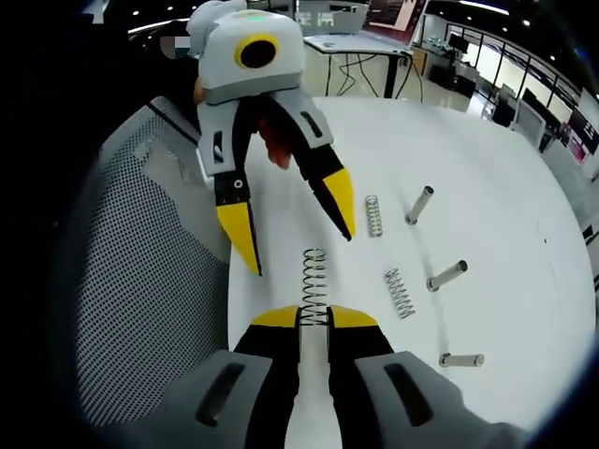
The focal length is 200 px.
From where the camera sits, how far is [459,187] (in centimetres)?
25.8

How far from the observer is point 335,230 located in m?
0.223

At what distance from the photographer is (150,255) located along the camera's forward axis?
142mm

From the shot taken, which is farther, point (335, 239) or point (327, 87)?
point (327, 87)

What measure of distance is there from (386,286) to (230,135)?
194 mm

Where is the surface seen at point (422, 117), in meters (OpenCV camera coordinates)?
(0.292, -0.263, 0.391)

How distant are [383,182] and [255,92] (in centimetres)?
20.7

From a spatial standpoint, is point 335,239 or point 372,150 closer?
point 335,239

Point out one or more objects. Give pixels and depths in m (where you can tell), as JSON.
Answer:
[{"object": "spring", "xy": [315, 275]}, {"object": "white table", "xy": [468, 168], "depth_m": 0.286}]

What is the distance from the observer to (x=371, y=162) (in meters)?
0.288

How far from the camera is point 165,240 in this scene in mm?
161

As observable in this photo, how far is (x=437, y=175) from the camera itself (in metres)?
0.273

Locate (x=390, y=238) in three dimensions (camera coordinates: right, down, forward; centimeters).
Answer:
(9.6, 2.0, 21.4)

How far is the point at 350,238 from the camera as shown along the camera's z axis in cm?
14.3

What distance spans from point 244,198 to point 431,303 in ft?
0.672

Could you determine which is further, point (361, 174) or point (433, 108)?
point (433, 108)

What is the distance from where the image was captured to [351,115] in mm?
378

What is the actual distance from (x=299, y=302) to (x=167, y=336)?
138 millimetres
